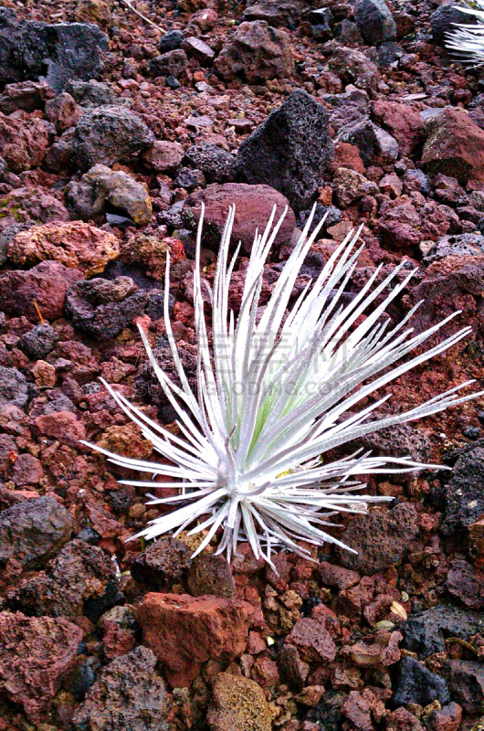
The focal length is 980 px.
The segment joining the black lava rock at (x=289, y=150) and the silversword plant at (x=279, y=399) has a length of 483 mm.
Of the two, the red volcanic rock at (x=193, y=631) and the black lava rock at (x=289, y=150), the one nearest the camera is the red volcanic rock.
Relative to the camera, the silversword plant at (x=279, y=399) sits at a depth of 836 mm.
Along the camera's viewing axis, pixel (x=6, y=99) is 1346 mm out.
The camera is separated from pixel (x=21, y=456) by 917 mm.
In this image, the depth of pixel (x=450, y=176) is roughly 1356 mm.
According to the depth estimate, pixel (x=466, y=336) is 1096 mm from the camera.
